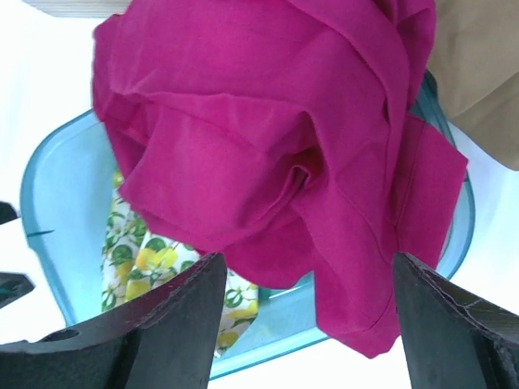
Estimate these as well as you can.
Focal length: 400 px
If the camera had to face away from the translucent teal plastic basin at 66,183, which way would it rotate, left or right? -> Right.
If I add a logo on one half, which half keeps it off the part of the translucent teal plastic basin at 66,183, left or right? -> Right.
